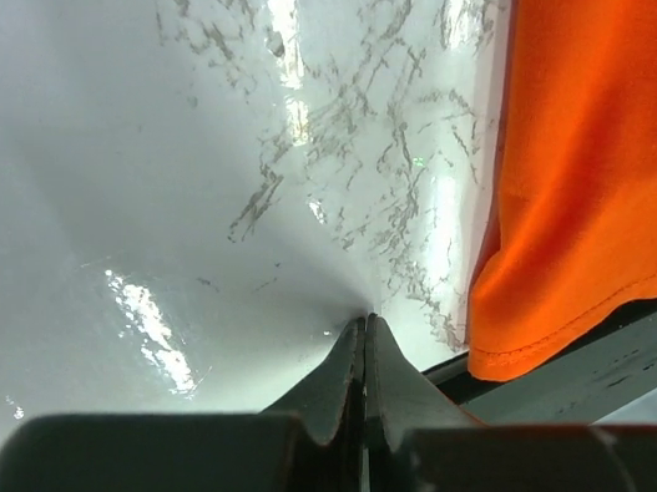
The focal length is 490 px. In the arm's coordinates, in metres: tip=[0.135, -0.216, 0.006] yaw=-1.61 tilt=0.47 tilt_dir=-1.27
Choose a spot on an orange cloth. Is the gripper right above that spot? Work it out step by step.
Orange cloth: pixel (630, 184)
Where the gripper would land: (363, 326)
Offset right in the image: about 0.076 m
Offset up in the image: about 0.039 m
Image right, in the arm's axes = (cos(yaw), sin(yaw)) = (cos(-1.61), sin(-1.61)) = (-0.039, -0.999)
Image up, in the arm's axes = (-sin(yaw), cos(yaw)) = (0.999, -0.039)
Move = offset right * image right + offset up * image up = 0.076 * (-0.039, -0.999) + 0.039 * (0.999, -0.039) = (0.036, -0.077) m
Target = tip + move = (0.135, -0.216) + (0.036, -0.077) = (0.171, -0.293) m
Distance to move = sqrt(0.036^2 + (-0.077)^2) = 0.085 m
Lined up (within 0.02 m)? 0.085 >= 0.02, so no
